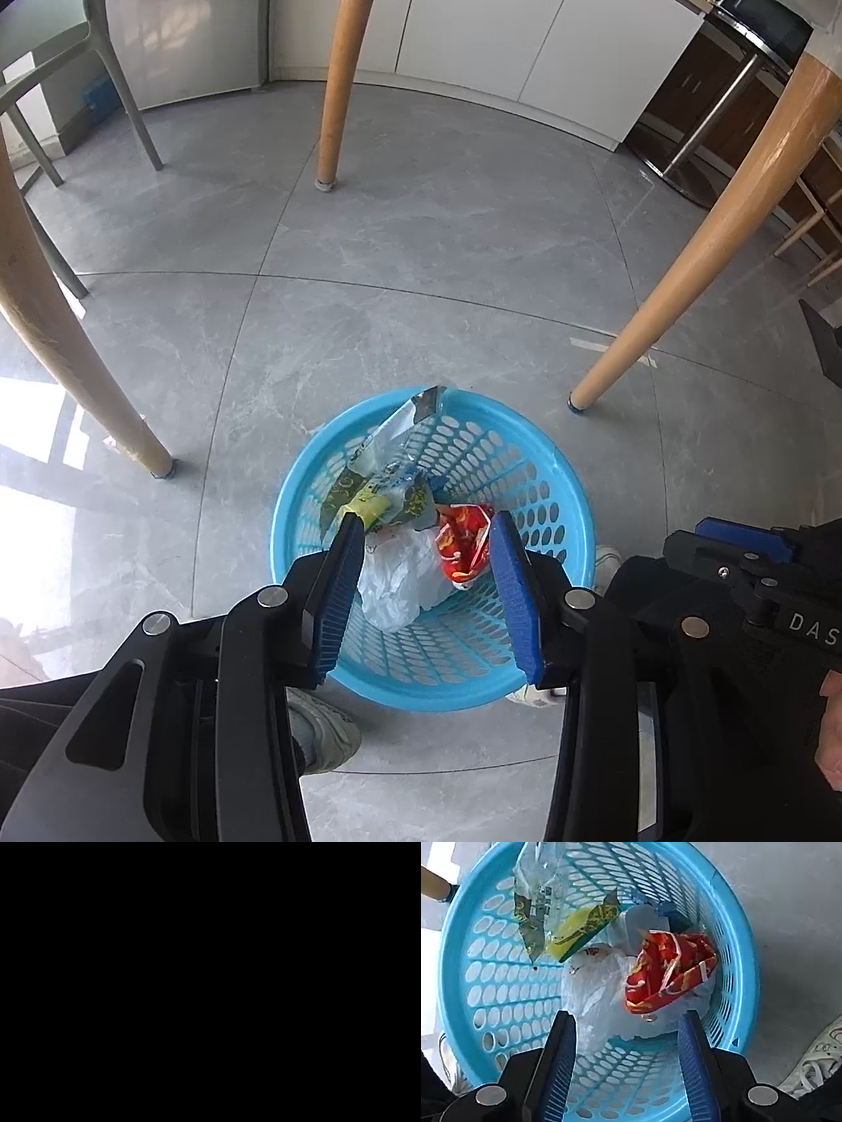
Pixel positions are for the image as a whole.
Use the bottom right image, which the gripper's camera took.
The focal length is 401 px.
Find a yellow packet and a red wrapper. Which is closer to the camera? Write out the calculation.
Yellow packet: at (578, 928), depth ≈ 43.1 cm
Red wrapper: at (670, 967), depth ≈ 37.5 cm
Depths: 37.5 < 43.1
Closer: red wrapper
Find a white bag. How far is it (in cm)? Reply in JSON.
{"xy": [598, 992], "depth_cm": 41.7}
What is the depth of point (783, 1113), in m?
0.071
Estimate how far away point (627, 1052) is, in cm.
48.9
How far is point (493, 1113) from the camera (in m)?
0.072
